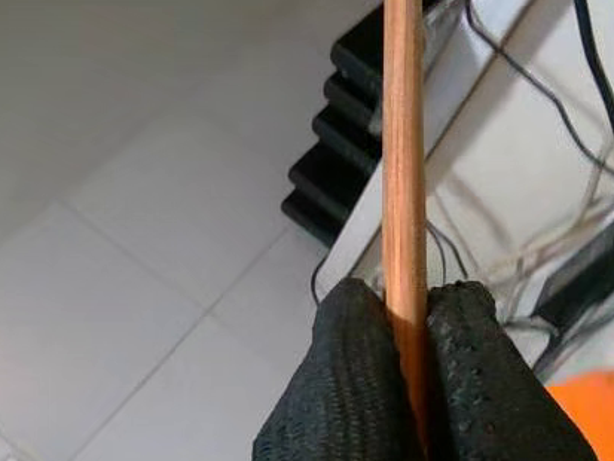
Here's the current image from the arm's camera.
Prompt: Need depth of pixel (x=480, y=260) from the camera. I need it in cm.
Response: 67.7

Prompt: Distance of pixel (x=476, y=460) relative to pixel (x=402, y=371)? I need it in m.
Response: 0.022

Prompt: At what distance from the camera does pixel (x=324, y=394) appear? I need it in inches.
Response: 2.6

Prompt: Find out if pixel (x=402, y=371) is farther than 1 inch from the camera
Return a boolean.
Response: true

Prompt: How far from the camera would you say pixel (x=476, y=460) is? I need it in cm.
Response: 5.7

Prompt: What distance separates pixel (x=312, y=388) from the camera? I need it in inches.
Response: 2.6

